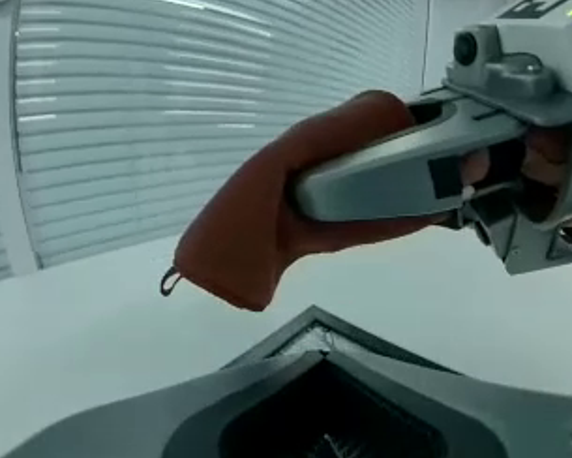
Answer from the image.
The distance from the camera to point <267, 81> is 503 mm.
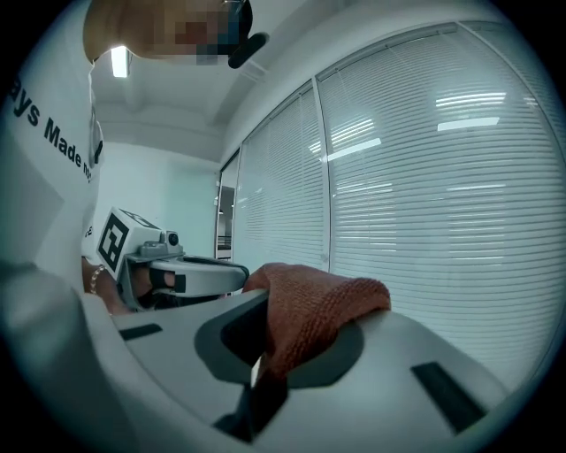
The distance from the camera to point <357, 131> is 484 mm.
